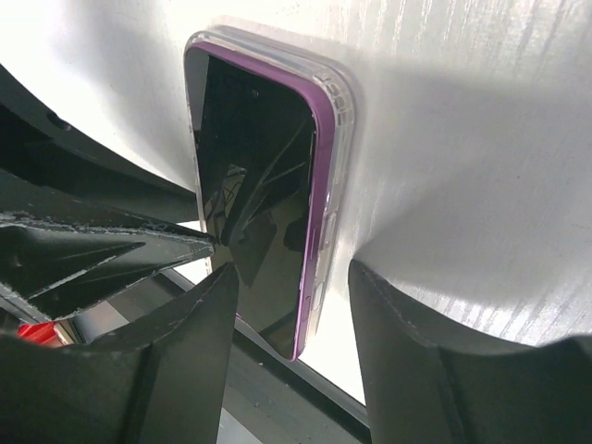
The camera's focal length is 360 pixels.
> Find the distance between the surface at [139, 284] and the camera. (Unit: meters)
0.346 m
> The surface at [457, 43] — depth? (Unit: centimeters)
9.0 cm
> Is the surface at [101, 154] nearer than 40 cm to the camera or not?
yep
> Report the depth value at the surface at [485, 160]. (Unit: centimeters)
9.9 cm
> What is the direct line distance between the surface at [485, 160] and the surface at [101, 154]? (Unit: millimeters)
154 mm
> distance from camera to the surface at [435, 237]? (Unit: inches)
4.7 in
